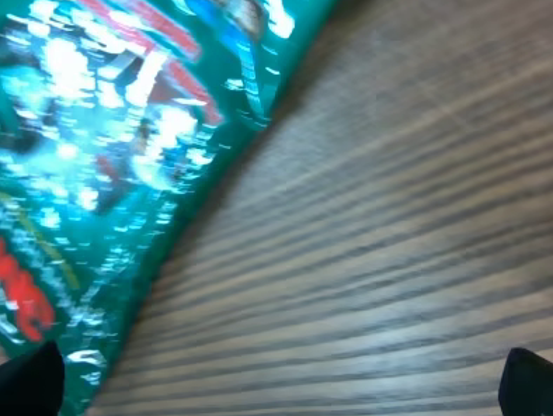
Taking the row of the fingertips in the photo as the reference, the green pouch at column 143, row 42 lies above it.
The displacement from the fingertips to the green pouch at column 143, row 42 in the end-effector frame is 45 mm left, 57 mm up and 83 mm forward.
